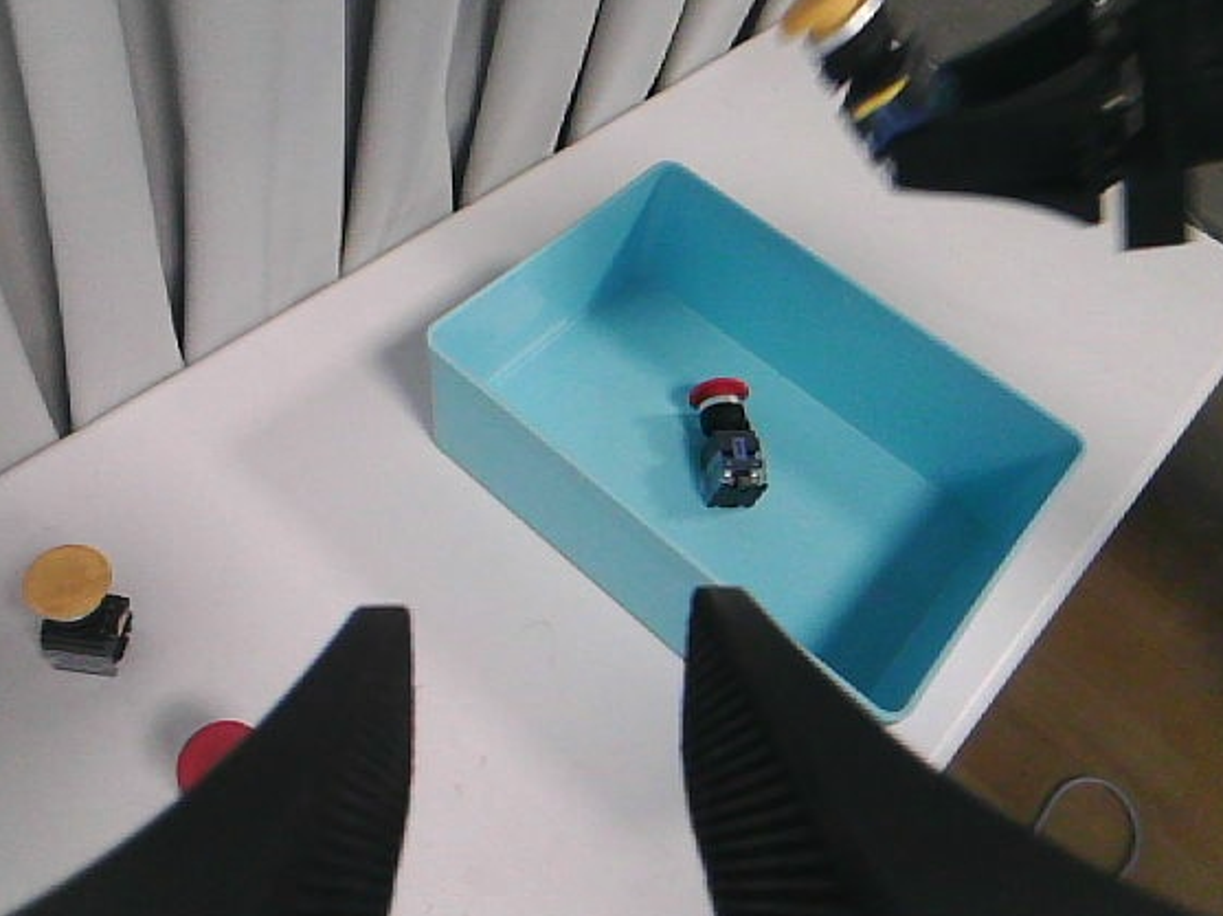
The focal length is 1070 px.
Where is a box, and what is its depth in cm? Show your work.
Location: (912, 466)
Edges: (615, 598), (836, 273)
Size in pixels = √((836 − 615)² + (598 − 273)²) = 393 px
True size ≈ 25.2 cm
Distance = focal length × true size ÷ size in pixels = 1070 × 25.2 ÷ 393 = 68.6 cm
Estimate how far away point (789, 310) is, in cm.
72.8
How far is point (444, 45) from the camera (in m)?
0.630
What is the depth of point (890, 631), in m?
0.654
